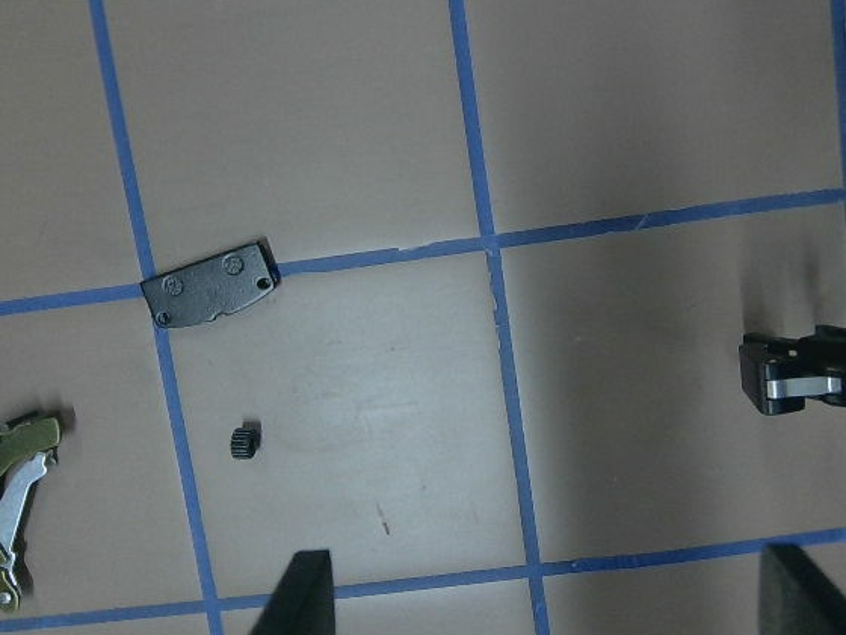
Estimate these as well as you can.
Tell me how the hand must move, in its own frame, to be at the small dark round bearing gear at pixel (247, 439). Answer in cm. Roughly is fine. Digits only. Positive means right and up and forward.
(-18, -7, 32)
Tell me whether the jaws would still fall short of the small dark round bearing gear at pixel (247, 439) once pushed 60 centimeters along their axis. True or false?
False.
